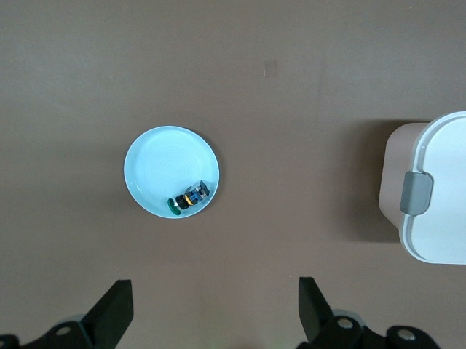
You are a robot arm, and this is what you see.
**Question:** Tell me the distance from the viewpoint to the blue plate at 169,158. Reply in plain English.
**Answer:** The z-distance from the camera to the blue plate at 169,158 is 555 mm.

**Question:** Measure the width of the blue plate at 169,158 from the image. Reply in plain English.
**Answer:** The estimated width of the blue plate at 169,158 is 184 mm.

